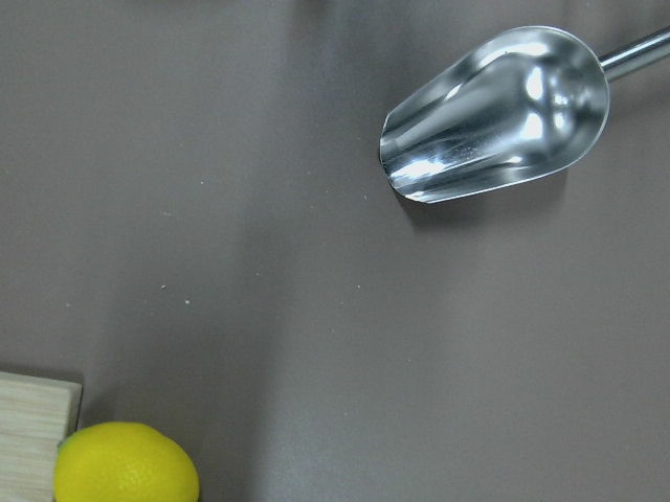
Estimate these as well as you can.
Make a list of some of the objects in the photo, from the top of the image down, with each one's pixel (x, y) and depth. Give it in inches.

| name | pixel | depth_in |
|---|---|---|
| metal scoop | [527, 104] | 13.1 |
| light wooden block | [37, 414] | 12.3 |
| yellow lemon | [117, 461] | 10.8 |

